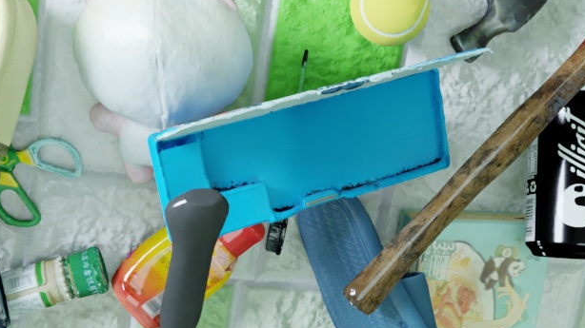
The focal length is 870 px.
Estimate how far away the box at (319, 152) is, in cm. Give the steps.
Edge pixels: (148, 139), (489, 50)
Physical span ≈ 26.3 cm
Span in the image = √((489 - 148)² + (139 - 50)²) = 352 px
Distance from the camera = focal length × physical span / span in the image = 870 × 26.3 / 352 = 65.0 cm
